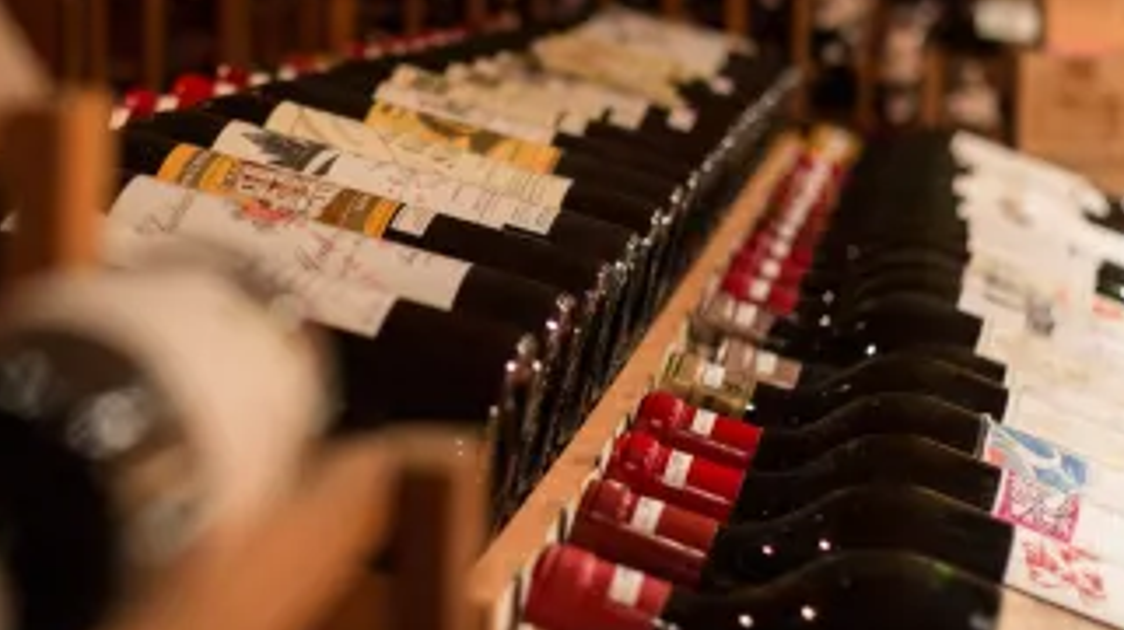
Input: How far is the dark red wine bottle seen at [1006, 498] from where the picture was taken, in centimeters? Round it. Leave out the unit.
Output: 142
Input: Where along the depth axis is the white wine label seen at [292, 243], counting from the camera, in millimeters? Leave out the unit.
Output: 1322
